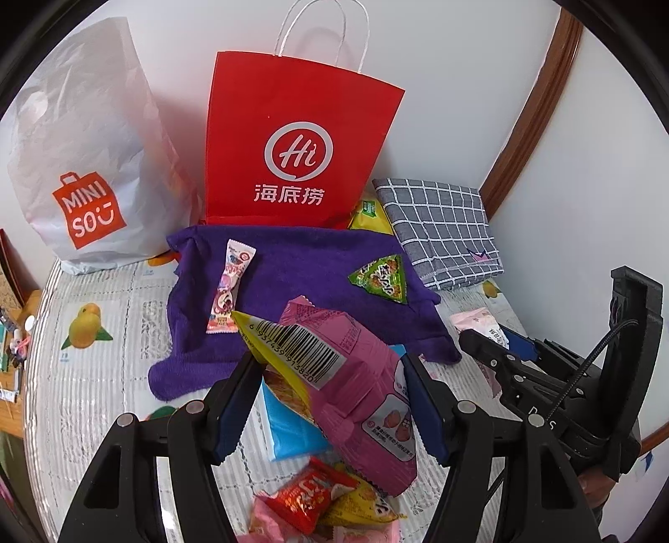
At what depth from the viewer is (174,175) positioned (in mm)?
257

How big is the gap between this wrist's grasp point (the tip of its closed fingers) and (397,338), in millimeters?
226

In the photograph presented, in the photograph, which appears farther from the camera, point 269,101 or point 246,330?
point 269,101

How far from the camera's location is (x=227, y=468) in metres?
0.185

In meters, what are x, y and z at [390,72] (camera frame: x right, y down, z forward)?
(0.105, -0.374, 0.314)

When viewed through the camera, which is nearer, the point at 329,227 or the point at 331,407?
the point at 331,407

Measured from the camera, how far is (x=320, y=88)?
216 millimetres

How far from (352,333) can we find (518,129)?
0.738 m

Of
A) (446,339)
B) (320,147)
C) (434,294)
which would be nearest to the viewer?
(320,147)

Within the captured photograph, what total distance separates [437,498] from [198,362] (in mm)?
301

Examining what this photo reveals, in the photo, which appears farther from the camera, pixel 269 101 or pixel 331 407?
pixel 269 101

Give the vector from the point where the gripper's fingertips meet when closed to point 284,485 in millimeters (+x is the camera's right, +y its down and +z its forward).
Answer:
(-42, 151, 59)

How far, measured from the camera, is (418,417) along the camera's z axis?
0.286 ft

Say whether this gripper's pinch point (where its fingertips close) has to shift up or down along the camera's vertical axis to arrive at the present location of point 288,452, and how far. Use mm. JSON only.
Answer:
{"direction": "down", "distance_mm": 92}

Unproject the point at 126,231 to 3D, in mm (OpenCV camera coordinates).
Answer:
(-244, -71, 230)

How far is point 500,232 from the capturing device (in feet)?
2.013

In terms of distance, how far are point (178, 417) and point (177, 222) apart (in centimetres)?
30.6

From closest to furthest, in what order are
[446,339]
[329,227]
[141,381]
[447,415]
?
1. [447,415]
2. [141,381]
3. [446,339]
4. [329,227]

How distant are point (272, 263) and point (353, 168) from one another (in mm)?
173

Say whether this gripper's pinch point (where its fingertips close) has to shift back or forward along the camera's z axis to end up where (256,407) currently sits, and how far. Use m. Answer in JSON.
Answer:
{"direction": "forward", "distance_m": 0.104}

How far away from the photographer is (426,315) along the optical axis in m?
0.350

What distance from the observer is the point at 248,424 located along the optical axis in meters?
0.221

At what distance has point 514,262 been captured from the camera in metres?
0.585

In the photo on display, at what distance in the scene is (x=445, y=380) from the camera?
318 mm

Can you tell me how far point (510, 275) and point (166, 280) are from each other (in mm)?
795

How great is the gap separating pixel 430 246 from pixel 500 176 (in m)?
0.384

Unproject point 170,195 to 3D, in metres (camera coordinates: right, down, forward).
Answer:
(-0.198, -0.119, 0.260)
